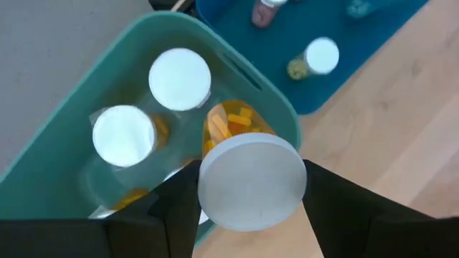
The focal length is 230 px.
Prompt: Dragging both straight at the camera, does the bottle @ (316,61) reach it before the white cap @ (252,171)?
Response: no

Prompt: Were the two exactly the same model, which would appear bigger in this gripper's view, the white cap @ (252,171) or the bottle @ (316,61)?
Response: the white cap

